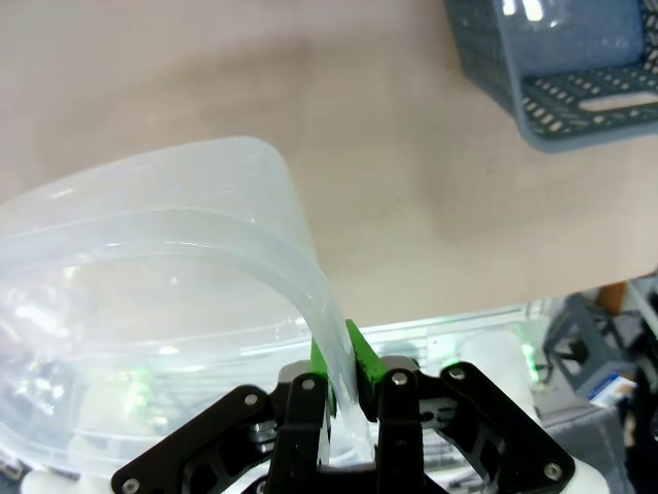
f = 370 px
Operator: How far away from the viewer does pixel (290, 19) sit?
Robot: around 24.2 centimeters
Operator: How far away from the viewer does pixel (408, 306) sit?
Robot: around 40.5 centimeters
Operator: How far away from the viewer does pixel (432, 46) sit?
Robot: around 25.2 centimeters
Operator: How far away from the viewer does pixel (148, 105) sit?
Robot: around 27.9 centimeters
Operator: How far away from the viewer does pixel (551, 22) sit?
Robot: around 22.6 centimeters
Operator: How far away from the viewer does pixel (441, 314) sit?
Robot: around 41.2 centimeters
